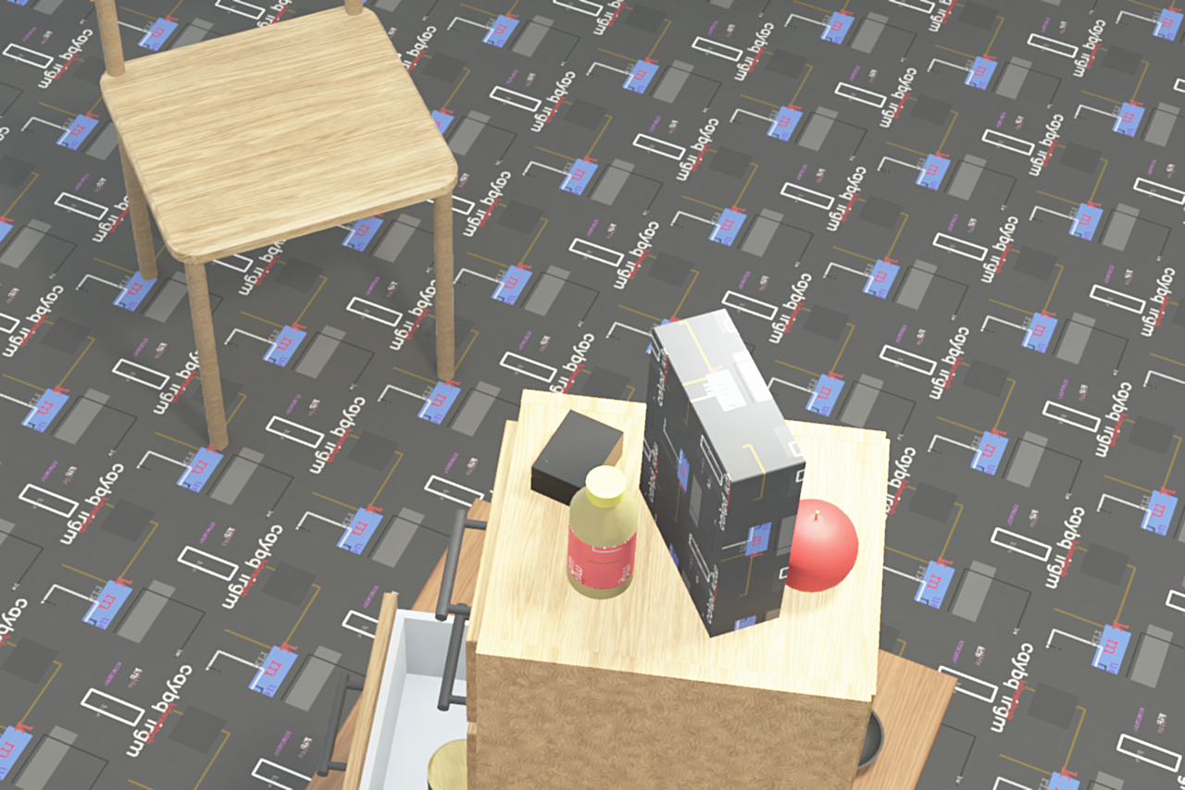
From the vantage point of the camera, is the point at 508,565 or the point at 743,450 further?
the point at 508,565

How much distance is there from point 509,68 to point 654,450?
2.495 m

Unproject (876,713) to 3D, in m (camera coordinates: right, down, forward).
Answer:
(0.296, 0.332, 2.472)

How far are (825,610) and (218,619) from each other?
5.904ft

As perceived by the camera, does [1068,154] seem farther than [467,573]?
Yes

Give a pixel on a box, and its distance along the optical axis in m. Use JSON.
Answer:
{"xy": [719, 472], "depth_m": 1.720}

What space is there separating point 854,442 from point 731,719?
268 millimetres

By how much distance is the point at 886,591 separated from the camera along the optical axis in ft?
11.772

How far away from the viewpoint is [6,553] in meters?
3.573

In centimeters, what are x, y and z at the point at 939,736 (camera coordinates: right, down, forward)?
(50.1, 49.5, 343.1)

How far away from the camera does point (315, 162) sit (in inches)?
136.70

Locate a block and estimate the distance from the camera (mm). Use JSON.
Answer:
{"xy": [574, 456], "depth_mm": 1926}

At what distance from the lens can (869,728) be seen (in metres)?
2.474

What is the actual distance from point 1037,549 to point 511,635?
76.54 inches

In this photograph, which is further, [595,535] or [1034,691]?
[1034,691]

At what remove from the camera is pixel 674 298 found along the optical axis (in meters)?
3.944

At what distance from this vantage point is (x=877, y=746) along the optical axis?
245.5 centimetres

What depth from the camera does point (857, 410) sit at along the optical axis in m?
3.808

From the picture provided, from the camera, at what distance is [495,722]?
1.918 m
